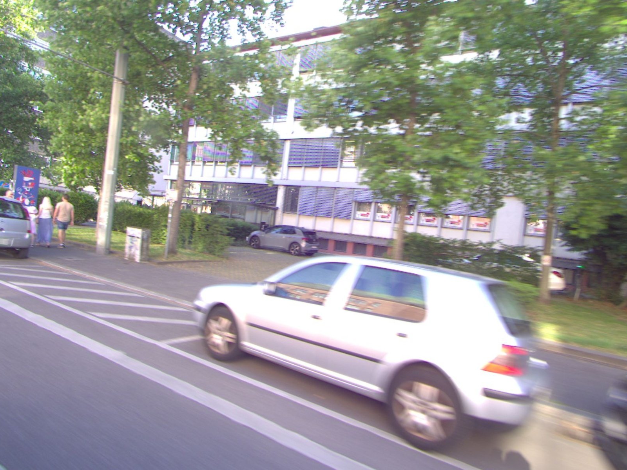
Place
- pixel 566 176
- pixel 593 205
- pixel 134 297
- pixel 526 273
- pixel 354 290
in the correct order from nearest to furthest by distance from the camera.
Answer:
pixel 354 290, pixel 134 297, pixel 593 205, pixel 566 176, pixel 526 273

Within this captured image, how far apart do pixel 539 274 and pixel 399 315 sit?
46.1ft

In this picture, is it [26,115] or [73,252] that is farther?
[26,115]

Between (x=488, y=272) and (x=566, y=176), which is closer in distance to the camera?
(x=566, y=176)

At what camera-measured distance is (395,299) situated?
13.7ft

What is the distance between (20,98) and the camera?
22314 millimetres

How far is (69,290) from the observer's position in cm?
767

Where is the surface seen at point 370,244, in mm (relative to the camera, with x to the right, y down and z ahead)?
(3733, 608, 25146)

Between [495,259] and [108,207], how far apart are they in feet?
46.9

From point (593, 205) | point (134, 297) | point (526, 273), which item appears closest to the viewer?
point (134, 297)

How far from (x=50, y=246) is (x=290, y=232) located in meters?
11.1

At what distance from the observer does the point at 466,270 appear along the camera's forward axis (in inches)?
600

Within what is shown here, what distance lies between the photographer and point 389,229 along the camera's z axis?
24415 millimetres

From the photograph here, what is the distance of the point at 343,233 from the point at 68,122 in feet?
53.4

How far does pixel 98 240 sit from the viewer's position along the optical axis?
16.6 metres

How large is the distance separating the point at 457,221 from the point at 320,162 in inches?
400

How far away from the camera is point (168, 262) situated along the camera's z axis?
12783 millimetres

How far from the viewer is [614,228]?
14285 millimetres

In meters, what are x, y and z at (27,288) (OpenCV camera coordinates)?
(-5.33, 0.96, 7.29)

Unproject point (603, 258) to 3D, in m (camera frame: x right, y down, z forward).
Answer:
(10.91, 0.85, 14.35)

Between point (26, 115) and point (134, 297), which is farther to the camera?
point (26, 115)

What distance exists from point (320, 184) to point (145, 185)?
12.0 meters

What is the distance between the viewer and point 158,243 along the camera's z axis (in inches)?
699
